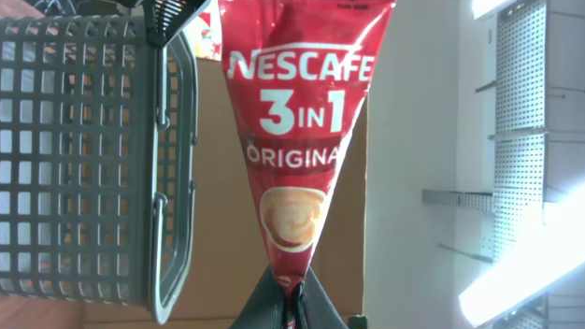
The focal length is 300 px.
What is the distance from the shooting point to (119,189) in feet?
1.175

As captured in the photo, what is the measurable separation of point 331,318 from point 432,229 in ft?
11.552

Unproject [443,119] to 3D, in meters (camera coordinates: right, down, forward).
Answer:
(1.584, -0.475, 3.180)

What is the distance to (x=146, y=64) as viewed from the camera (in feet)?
1.131

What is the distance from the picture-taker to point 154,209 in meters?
0.357

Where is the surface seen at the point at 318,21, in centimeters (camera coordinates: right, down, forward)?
(0.5, -2.9, 6.0)

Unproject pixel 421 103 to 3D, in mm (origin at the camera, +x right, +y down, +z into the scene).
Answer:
(1348, -637, 3158)

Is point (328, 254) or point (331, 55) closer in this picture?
point (331, 55)

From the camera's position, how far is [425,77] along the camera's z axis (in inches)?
124.14

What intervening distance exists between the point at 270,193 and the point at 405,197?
3.333 m

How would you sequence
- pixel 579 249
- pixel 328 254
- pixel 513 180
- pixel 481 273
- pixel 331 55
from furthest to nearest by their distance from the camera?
pixel 481 273, pixel 513 180, pixel 579 249, pixel 328 254, pixel 331 55

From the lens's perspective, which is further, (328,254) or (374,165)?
(374,165)

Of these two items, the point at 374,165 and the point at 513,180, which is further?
the point at 374,165

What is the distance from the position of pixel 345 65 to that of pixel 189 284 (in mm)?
863

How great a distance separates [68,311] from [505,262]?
9.556 feet

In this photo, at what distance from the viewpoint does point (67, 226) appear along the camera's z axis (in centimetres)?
35.7

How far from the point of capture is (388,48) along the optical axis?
3112mm

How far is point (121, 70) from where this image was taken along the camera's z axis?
0.348m

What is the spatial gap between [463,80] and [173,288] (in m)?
3.452

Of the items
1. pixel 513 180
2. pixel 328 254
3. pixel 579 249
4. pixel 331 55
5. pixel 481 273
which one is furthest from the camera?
pixel 481 273

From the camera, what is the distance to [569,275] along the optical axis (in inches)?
84.55

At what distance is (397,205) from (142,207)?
310.7 centimetres

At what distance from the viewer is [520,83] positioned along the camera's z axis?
8.383ft
